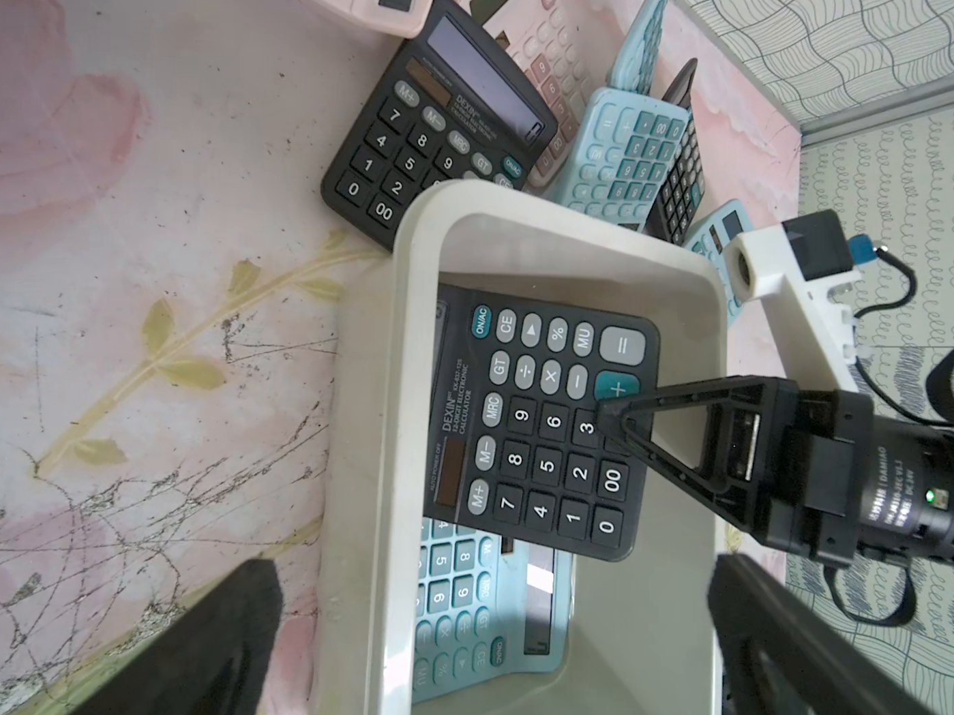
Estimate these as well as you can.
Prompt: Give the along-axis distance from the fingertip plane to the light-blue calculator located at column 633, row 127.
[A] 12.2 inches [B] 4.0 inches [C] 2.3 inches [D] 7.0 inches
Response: A

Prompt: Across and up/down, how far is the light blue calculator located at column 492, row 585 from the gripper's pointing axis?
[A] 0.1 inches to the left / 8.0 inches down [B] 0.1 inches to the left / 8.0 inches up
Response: A

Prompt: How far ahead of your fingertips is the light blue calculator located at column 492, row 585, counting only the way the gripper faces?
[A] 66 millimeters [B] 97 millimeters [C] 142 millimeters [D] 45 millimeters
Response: C

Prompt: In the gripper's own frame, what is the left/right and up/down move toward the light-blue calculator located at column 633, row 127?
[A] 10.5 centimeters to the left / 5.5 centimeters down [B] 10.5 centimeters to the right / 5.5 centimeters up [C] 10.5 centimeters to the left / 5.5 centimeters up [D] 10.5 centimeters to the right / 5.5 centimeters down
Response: B

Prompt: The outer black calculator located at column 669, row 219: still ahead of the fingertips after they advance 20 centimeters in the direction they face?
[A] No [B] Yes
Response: B

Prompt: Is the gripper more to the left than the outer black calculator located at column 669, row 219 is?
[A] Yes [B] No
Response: A

